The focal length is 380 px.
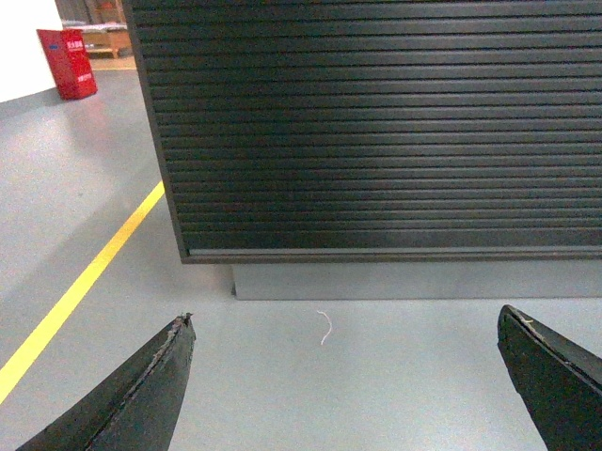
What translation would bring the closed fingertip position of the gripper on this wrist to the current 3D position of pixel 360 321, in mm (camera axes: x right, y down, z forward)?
(113, 183, 790)

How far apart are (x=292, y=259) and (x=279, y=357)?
0.688 feet

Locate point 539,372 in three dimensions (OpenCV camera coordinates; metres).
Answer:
(0.051, 0.031, 0.084)

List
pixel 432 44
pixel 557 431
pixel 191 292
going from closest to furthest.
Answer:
pixel 557 431
pixel 432 44
pixel 191 292

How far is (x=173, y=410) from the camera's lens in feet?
0.294

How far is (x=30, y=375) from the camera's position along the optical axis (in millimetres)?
786

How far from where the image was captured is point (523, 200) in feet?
2.492

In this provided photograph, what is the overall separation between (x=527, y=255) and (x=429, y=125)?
0.376 m

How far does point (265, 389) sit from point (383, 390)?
0.228 m

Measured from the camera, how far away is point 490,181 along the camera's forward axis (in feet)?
2.404

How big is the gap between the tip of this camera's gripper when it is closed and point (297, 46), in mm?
630

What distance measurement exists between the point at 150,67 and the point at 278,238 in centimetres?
39.6

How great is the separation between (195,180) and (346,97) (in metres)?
0.331

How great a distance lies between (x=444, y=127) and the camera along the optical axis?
0.690 metres

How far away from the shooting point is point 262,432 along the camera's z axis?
0.662 meters

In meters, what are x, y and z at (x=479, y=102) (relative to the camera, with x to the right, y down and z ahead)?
(0.301, -0.233, 0.665)

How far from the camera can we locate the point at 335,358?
0.798 m

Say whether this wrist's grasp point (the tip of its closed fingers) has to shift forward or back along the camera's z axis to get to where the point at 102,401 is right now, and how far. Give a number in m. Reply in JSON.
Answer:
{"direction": "back", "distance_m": 0.029}

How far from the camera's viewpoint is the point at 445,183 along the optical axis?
73.8 centimetres

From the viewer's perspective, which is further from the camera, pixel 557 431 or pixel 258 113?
pixel 258 113

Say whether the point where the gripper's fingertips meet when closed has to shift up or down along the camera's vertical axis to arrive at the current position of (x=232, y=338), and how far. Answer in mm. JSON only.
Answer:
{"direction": "down", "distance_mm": 215}

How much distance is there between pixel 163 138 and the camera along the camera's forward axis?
70.3cm

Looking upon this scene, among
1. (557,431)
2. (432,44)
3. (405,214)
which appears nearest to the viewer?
(557,431)

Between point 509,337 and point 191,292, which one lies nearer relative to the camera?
point 509,337

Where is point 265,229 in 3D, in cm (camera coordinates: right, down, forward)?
(-9.1, -1.0, 80.0)

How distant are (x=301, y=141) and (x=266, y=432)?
52.5cm

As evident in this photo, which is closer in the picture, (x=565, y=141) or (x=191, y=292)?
(x=565, y=141)
